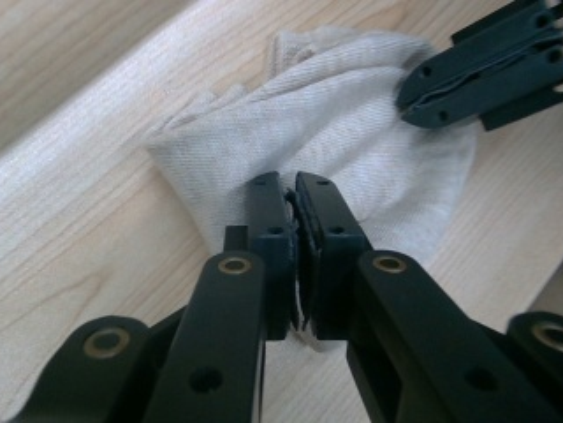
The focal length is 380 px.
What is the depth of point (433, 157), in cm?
11.8
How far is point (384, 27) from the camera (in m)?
0.140
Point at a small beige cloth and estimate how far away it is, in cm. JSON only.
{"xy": [315, 124], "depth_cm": 10.1}
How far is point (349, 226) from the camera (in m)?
0.076
